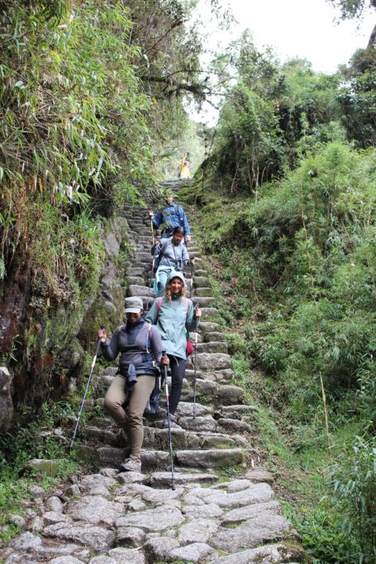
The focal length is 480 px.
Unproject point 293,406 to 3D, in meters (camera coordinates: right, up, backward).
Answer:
(1.51, -1.78, -6.90)

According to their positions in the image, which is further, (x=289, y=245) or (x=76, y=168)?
(x=289, y=245)

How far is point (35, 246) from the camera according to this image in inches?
197

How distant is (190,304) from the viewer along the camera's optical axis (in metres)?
6.45

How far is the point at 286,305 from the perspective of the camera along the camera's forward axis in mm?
8867

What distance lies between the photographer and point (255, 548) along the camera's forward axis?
3.28 meters

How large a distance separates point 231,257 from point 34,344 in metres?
6.45

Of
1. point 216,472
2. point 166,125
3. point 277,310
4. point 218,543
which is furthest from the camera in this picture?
point 166,125

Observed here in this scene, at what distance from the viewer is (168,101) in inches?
532

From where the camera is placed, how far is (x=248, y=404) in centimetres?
672

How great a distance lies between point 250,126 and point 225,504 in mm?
10336

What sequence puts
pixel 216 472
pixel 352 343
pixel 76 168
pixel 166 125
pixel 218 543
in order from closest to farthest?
pixel 218 543
pixel 76 168
pixel 216 472
pixel 352 343
pixel 166 125

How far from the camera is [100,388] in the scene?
682cm

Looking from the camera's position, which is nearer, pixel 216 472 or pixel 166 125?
pixel 216 472

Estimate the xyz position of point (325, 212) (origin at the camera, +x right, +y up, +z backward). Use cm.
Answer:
(266, 134, -938)

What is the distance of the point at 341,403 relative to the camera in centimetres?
646

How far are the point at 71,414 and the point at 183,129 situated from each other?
35.8 feet

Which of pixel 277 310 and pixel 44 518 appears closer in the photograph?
pixel 44 518

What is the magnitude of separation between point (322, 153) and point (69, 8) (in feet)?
23.9

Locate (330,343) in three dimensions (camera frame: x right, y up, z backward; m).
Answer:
(2.05, -0.87, -6.93)

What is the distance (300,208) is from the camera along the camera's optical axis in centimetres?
959

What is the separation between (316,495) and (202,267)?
21.1ft

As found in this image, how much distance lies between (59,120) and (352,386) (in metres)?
5.02
